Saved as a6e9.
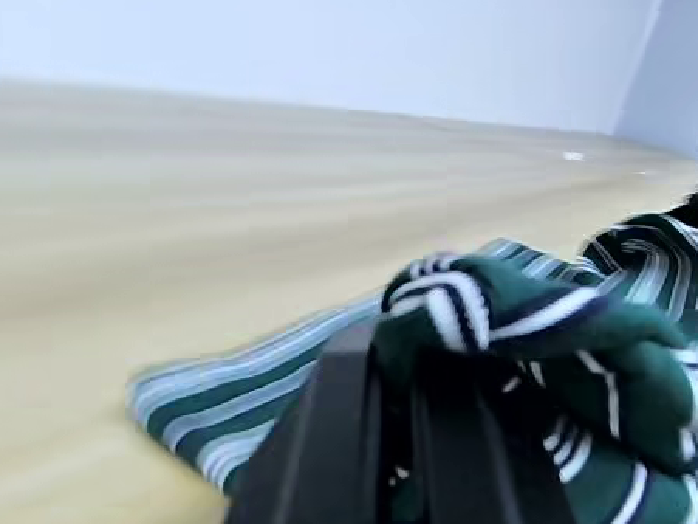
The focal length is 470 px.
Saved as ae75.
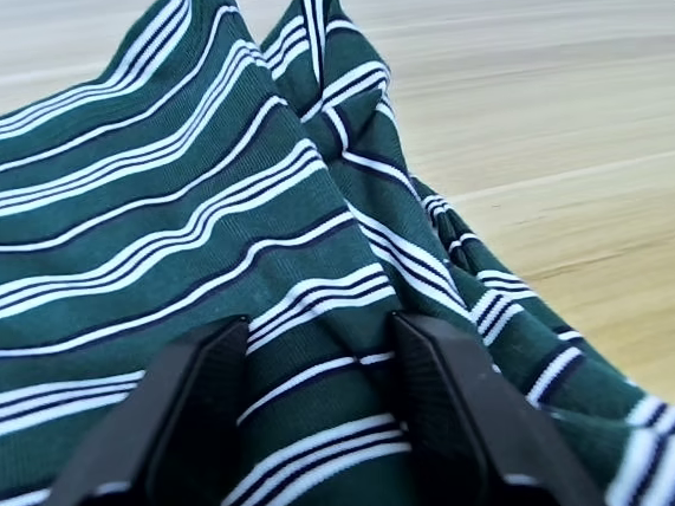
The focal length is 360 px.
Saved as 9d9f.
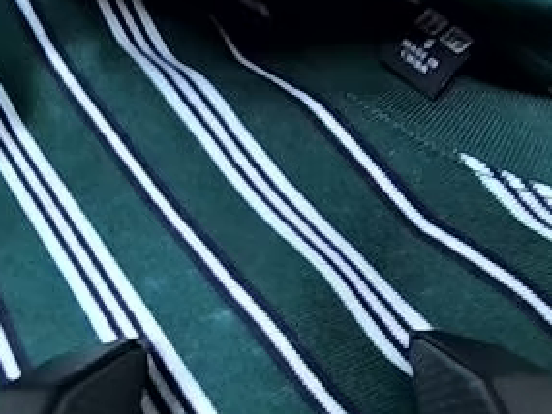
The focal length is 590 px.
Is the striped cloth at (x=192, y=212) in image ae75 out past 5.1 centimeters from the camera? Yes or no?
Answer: Yes
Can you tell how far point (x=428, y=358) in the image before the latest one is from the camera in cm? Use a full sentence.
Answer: Point (x=428, y=358) in the image before the latest one has a depth from the camera of 7.0 centimeters.
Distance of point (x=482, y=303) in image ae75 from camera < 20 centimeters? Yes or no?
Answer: Yes
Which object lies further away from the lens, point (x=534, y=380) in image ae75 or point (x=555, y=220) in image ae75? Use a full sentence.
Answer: Between point (x=534, y=380) in image ae75 and point (x=555, y=220) in image ae75, the object deeper in the scene is point (x=555, y=220) in image ae75.
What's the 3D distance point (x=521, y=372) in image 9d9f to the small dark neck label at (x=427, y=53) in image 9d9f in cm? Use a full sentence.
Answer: The Euclidean distance from point (x=521, y=372) in image 9d9f to the small dark neck label at (x=427, y=53) in image 9d9f measures 8.7 centimeters.
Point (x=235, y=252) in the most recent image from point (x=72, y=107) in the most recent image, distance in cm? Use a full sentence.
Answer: The estimated distance from point (x=72, y=107) in the most recent image to point (x=235, y=252) in the most recent image is 5.4 centimeters.
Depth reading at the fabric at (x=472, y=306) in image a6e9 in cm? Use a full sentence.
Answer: Seen from the camera, the fabric at (x=472, y=306) in image a6e9 lies at a depth of 6.7 centimeters.
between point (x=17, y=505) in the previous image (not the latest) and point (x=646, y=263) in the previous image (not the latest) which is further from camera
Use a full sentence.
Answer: Measured from the camera, the farther of point (x=17, y=505) in the previous image (not the latest) and point (x=646, y=263) in the previous image (not the latest) is point (x=646, y=263) in the previous image (not the latest).
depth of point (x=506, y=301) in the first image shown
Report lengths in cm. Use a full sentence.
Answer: In camera coordinates, point (x=506, y=301) in the first image shown has a depth of 6.8 centimeters.
